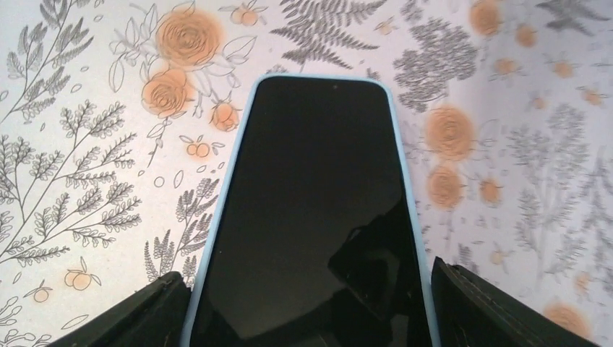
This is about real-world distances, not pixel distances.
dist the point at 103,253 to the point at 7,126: 9.1 cm
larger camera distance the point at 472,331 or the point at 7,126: The point at 7,126
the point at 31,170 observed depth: 17.7 cm
